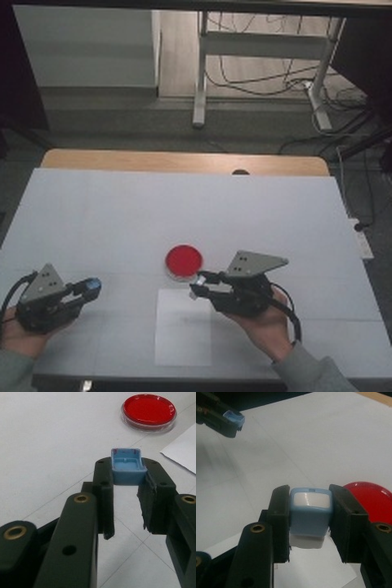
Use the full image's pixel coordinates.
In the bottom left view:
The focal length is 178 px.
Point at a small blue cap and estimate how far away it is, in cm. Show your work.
Position in the image: (128, 465)
Edges: (112, 467), (145, 467)
Apparent size = 145 − 112 = 33 px
Actual size ≈ 2.0 cm
Depth = focal length × actual size ÷ apparent size = 178 × 2.0 ÷ 33 = 10.8 cm
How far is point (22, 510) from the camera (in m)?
0.171
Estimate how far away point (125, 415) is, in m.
0.247
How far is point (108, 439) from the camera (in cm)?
23.5
